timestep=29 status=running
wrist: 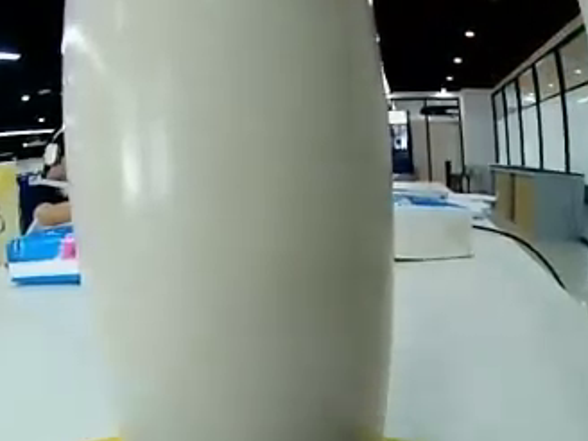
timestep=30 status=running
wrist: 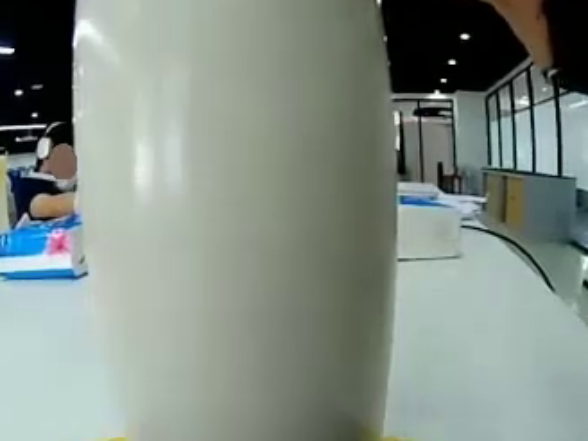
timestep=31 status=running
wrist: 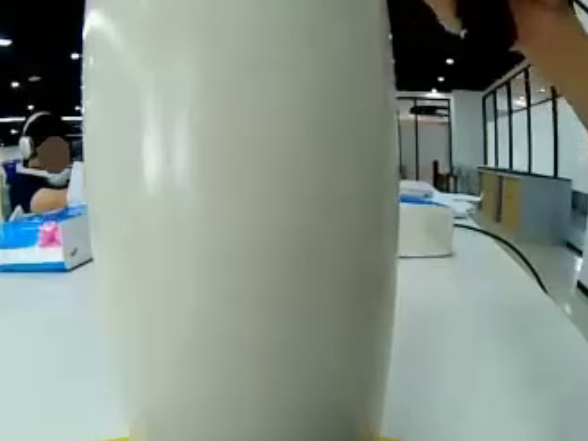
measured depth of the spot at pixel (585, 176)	127.4 inches
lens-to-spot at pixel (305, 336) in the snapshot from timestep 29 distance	2.4 inches
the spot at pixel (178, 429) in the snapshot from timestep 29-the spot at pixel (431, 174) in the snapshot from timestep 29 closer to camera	the spot at pixel (178, 429) in the snapshot from timestep 29
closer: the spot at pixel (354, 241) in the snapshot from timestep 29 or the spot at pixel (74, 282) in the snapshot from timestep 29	the spot at pixel (354, 241) in the snapshot from timestep 29
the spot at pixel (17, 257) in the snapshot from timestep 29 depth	14.4 inches
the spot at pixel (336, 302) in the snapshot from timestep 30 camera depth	2.6 inches
